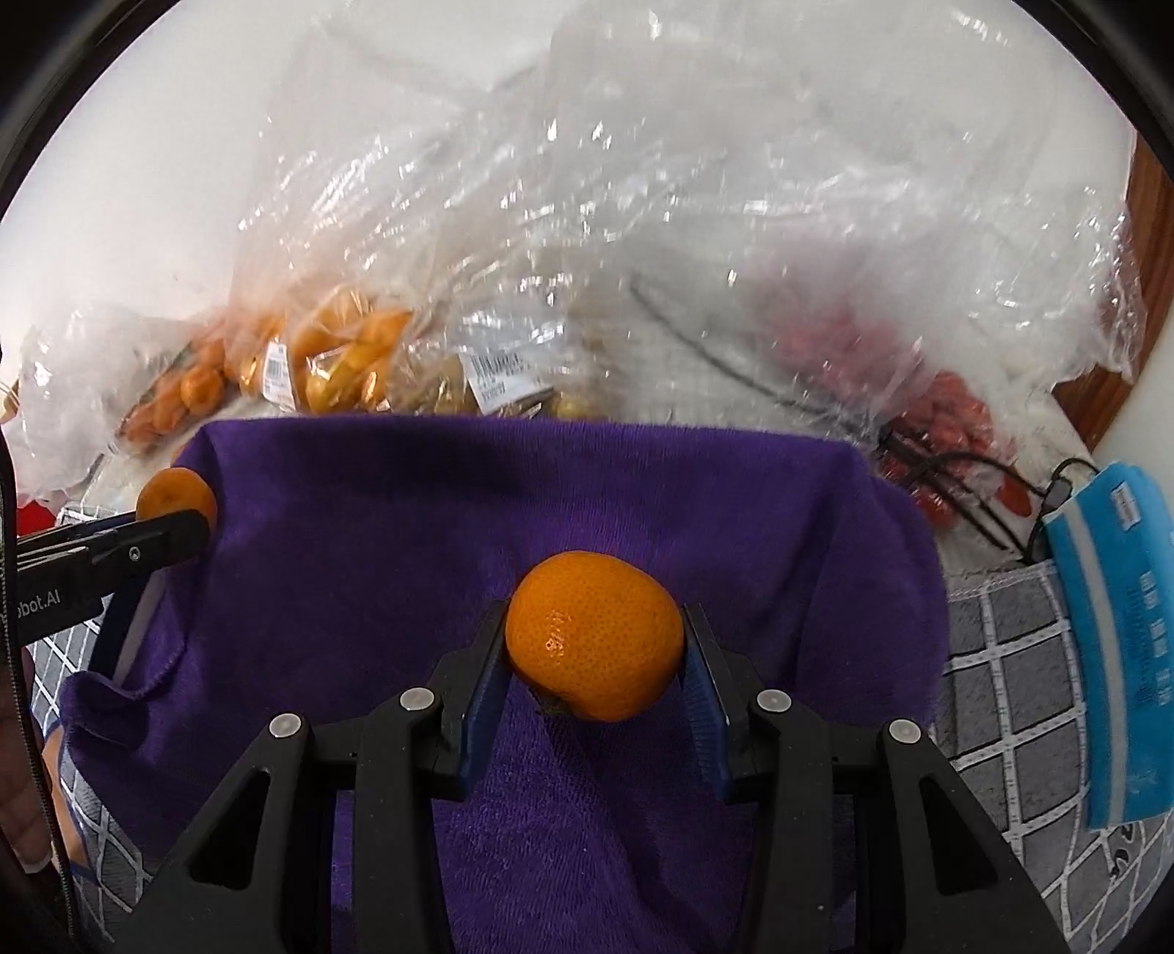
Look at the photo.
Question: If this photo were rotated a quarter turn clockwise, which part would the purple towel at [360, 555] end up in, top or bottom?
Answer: top

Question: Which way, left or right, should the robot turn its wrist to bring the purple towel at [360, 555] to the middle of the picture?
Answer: left

